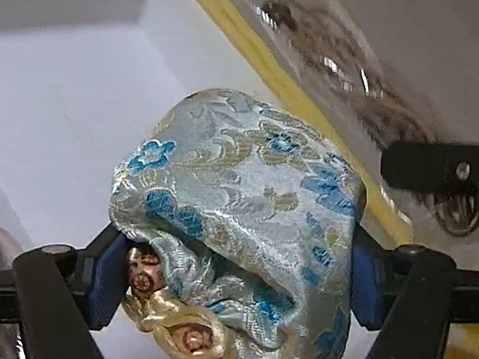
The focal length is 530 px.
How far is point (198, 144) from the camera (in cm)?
13.6
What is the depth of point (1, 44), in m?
0.29
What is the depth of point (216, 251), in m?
0.12
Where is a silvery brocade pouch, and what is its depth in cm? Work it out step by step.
Pixel: (245, 204)
Edges: (110, 216), (350, 246)
Size in the image = sqrt((350 - 110)**2 + (246 - 216)**2) = 242 px
True size ~ 6.0 cm
Distance from the camera = focal length * true size / size in the image = 530 * 6.0 / 242 = 13.1 cm
